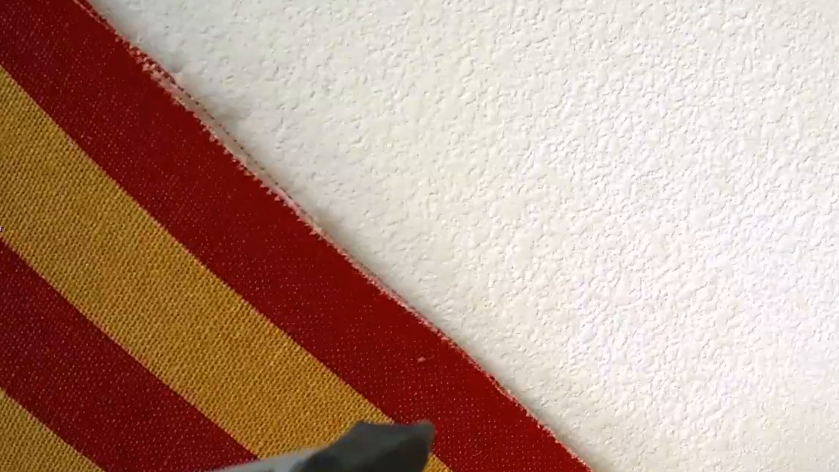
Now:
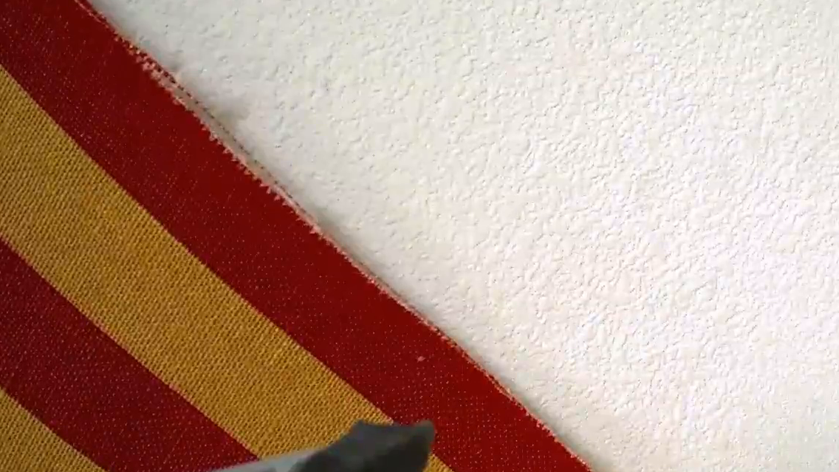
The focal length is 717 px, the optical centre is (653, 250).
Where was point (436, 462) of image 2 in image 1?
[436, 463]
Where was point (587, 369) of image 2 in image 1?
[587, 370]
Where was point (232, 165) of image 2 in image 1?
[232, 165]
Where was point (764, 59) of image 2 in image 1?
[764, 60]
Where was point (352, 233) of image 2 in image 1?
[353, 234]
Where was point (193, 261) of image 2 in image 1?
[194, 262]
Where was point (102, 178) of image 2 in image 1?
[102, 179]
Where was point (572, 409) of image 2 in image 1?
[572, 410]
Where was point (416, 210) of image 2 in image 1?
[417, 211]
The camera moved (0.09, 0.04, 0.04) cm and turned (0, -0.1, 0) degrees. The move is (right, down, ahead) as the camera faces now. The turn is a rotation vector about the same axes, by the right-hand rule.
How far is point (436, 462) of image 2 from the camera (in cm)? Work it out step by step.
Same point in image 1: (436, 463)
Lens distortion: small
Corrected for the turn = (436, 463) rotated by (0, 0.1, 0) degrees = (437, 463)
Disparity in x = 437 - 436 = 1 px, too small to triangulate
Depth by eye ≈ 31.5 cm
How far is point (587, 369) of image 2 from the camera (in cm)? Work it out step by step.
Same point in image 1: (587, 370)
Lens distortion: small
Corrected for the turn = (587, 370) rotated by (0, 0.1, 0) degrees = (588, 370)
Disparity in x = 588 - 587 = 1 px, too small to triangulate
Depth by eye ≈ 33.6 cm
